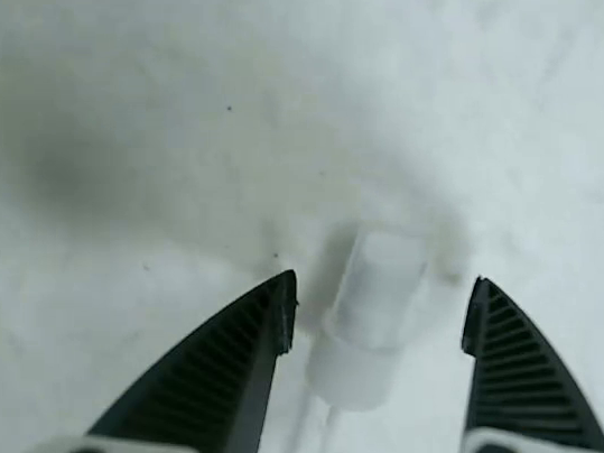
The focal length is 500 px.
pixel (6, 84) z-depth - 11 cm
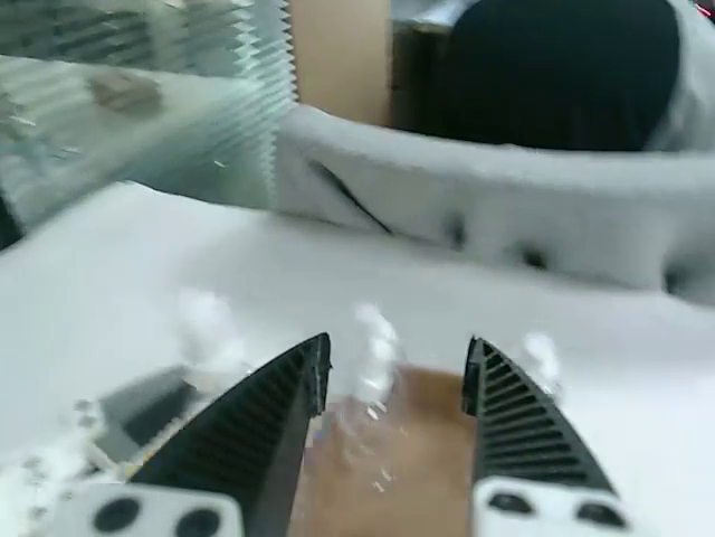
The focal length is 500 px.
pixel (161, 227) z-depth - 64 cm
